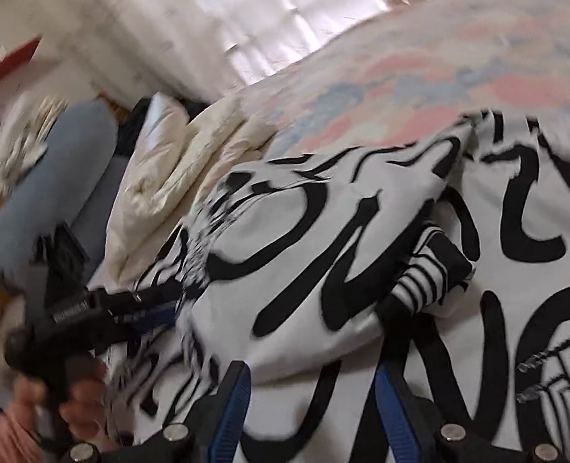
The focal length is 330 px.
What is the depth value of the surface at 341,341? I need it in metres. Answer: Around 0.152m.
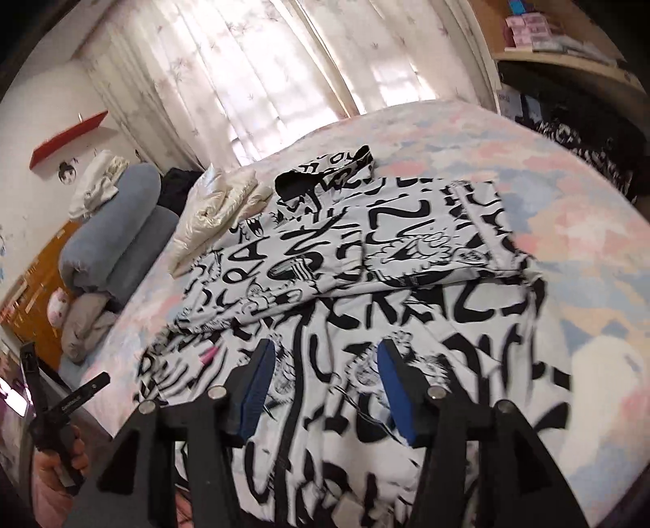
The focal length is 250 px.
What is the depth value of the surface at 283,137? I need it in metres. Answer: Around 1.367m.
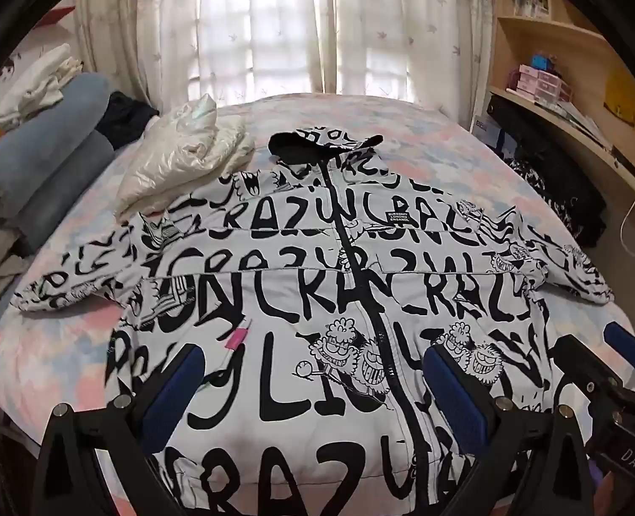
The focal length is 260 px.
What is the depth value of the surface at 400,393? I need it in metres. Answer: Around 0.230m.
